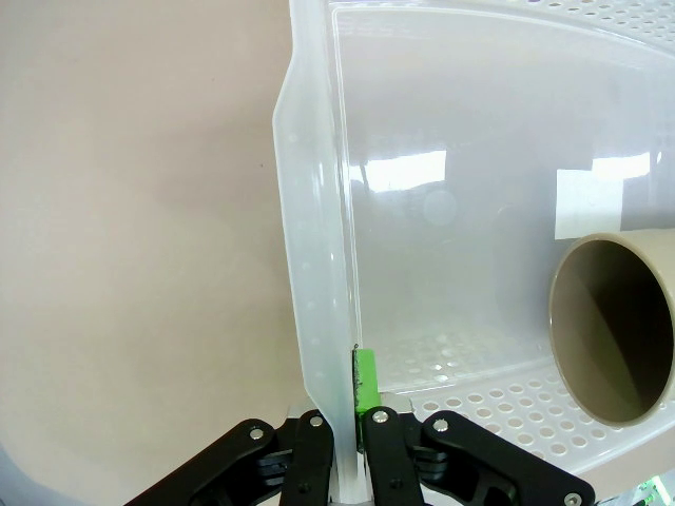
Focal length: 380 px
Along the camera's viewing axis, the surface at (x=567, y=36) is 6.1 inches out.
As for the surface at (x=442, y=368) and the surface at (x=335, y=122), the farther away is the surface at (x=442, y=368).
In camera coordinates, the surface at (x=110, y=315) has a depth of 8.5 inches.
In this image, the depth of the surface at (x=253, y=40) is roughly 6.6 inches.
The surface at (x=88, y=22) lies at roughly 6.5 inches from the camera.
